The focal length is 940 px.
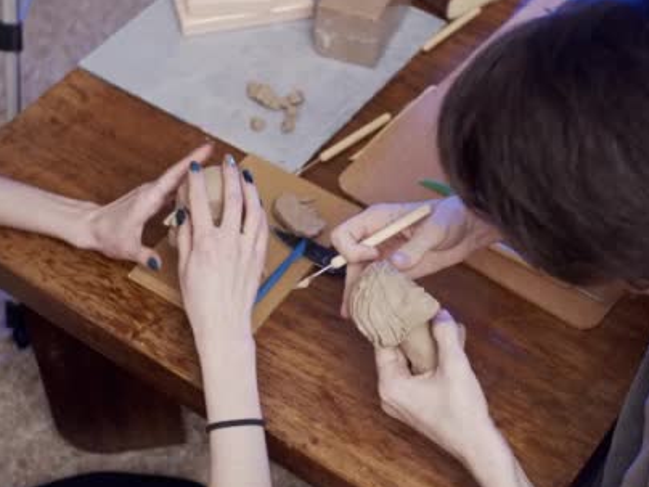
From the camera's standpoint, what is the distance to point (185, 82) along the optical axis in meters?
1.18

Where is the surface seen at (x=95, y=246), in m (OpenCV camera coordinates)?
(-0.25, 0.00, 1.01)

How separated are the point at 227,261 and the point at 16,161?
1.05 ft

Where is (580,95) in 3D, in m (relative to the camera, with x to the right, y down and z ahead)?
(0.18, -0.10, 0.66)

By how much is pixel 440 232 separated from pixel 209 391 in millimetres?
299

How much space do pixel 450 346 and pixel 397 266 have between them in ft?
0.45

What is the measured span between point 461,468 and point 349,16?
57 cm

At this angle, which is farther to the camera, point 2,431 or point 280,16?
point 2,431

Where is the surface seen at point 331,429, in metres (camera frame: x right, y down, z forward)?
(0.01, 0.18, 0.91)

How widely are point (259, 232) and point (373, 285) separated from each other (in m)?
0.13

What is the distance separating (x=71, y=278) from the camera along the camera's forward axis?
100 cm

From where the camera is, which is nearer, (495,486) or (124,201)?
(495,486)

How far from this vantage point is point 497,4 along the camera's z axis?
1305 mm

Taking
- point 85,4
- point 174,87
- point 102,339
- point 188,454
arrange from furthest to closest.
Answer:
point 85,4 > point 188,454 > point 174,87 > point 102,339

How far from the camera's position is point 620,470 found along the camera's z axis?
36.4 inches

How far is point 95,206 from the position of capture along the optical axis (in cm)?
104

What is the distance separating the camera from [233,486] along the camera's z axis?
0.89 metres

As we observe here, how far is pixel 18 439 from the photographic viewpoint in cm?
158

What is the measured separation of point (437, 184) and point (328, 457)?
0.36m

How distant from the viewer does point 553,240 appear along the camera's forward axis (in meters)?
0.73

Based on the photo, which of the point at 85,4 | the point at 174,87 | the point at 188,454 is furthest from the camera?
the point at 85,4

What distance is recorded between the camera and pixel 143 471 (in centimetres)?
155

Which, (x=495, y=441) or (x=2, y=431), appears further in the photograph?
(x=2, y=431)
